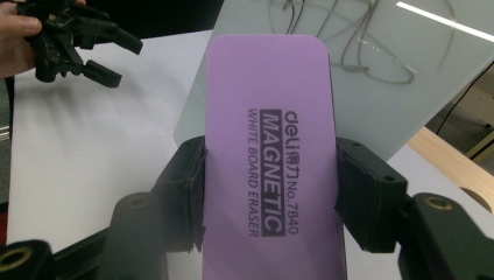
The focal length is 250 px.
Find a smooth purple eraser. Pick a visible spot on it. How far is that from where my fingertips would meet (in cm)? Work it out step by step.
Where the fingertips would meet: at (266, 154), depth ≈ 11.2 cm
Smooth purple eraser: at (273, 236), depth ≈ 8.2 cm
Forward = object depth − fingertip depth = 8.2 − 11.2 = -3.0 cm
Right of the fingertips ≈ 0.0 cm
Down from the fingertips ≈ 2.5 cm
Distance = √(forward² + right² + down²) = √((-3.0)² + 0.0² + 2.5²) = 3.9 cm
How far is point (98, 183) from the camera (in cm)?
28.9
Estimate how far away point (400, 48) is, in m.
0.14
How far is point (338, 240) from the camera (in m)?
0.08
